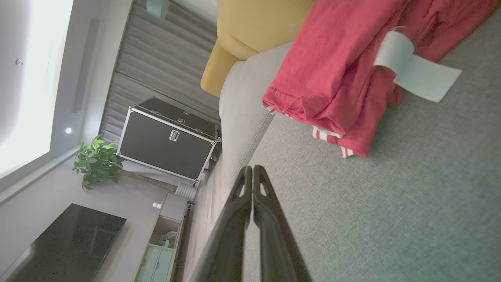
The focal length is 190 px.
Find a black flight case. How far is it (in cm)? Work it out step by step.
Location: (168, 141)
Edge pixels: (125, 122), (210, 154)
Apparent size = √((210 - 125)² + (154 - 122)²) = 91 px
Real size ≈ 115.9 cm
Depth = focal length · real size / apparent size = 190 · 115.9 / 91 = 242.0 cm
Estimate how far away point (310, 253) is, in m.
0.173
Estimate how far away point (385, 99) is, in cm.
14.4
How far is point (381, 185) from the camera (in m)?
0.141
